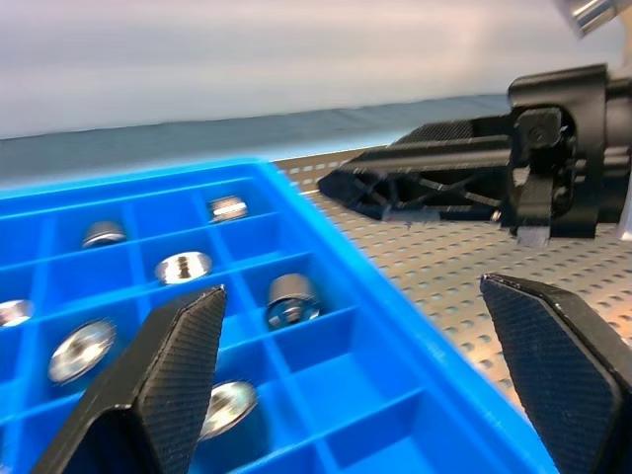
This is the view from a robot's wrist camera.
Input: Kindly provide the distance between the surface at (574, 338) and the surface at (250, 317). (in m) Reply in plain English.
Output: The surface at (574, 338) and the surface at (250, 317) sit about 0.16 metres from each other.
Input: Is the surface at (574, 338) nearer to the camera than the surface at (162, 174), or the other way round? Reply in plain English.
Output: In the depth comparison of the surface at (162, 174) and the surface at (574, 338), the closer one is the surface at (574, 338).
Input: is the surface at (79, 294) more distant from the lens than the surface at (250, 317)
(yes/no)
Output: yes
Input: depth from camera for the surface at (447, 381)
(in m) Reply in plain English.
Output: In camera coordinates, the surface at (447, 381) has a depth of 0.15 metres.
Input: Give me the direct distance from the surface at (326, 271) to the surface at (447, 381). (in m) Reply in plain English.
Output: The vector from the surface at (326, 271) to the surface at (447, 381) has a length of 0.10 metres.
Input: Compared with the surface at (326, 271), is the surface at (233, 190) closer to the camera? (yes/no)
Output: no
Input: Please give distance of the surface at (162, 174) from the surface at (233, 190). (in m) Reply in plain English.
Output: The real-world distance between the surface at (162, 174) and the surface at (233, 190) is approximately 0.06 metres.
